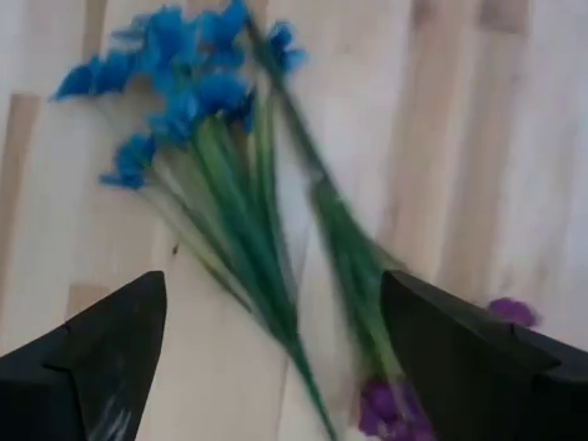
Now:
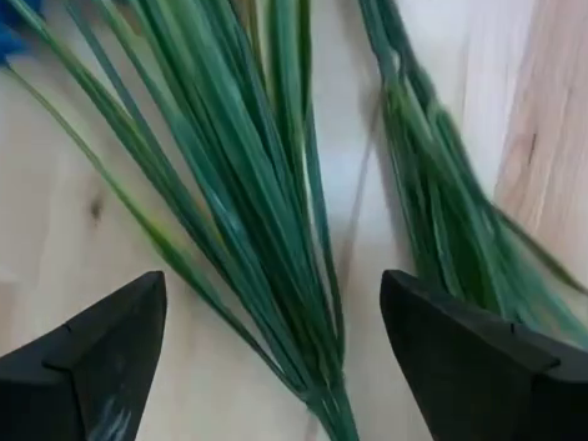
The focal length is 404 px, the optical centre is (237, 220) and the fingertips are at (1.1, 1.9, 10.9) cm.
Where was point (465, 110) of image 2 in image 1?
[358, 197]
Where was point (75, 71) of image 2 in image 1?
[168, 190]
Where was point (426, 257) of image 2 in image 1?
[341, 273]
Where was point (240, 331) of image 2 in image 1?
[249, 309]
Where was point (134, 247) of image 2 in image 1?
[193, 270]
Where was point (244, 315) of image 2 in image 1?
[250, 301]
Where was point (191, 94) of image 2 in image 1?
[222, 199]
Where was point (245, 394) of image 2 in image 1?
[249, 344]
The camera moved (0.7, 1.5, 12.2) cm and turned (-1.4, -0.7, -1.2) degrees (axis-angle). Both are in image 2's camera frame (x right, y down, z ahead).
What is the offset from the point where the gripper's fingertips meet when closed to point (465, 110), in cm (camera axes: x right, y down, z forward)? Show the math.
In image 1: (358, 197)
Lens distortion: small
Corrected for the turn = (358, 197) rotated by (1.4, 0.7, 1.2) degrees = (364, 190)
Disparity in x = 364 - 465 = -101 px
Pixels from centre = 364 - 237 = 127 px
Depth = (focal length * move right - pixels from centre * move ahead) / disparity = (404 * 0.7 - 127 * 12.2) / (-101) = (282.8 - 1549.4) / (-101) = -1266.6 / (-101) = 12.5 cm
Right of the camera = (x - centre x) * depth / focal length = (465 - 237) * 12.5 / 404 = 7.1 cm
Down from the camera = (y - centre y) * depth / focal length = (110 - 220) * 12.5 / 404 = -3.4 cm
Offset = (right, down, depth) - fingertips = (7.1, -3.4, 12.5) - (1.1, 1.9, 10.9) = (6.0, -5.3, 1.6) cm
If I closed now, would that point be between the fingertips? no
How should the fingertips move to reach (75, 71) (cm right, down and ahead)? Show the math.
In image 1: (168, 190)
Lens distortion: small
Corrected for the turn = (168, 190) rotated by (1.4, 0.7, 1.2) degrees = (174, 179)
Disparity in y = 179 - 71 = 108 px
Pixels from centre = 179 - 220 = -41 px
Depth = (focal length * move down - pixels from centre * move ahead) / disparity = (404 * 1.5 - (-41) * 12.2) / 108 = (606 - (-500.2)) / 108 = 1106.2 / 108 = 10.2 cm
Right of the camera = (x - centre x) * depth / focal length = (75 - 237) * 10.2 / 404 = -4.1 cm
Down from the camera = (y - centre y) * depth / focal length = (71 - 220) * 10.2 / 404 = -3.8 cm
Offset = (right, down, depth) - fingertips = (-4.1, -3.8, 10.2) - (1.1, 1.9, 10.9) = (-5.2, -5.7, -0.7) cm
If I closed now, would that point be between the fingertips? no
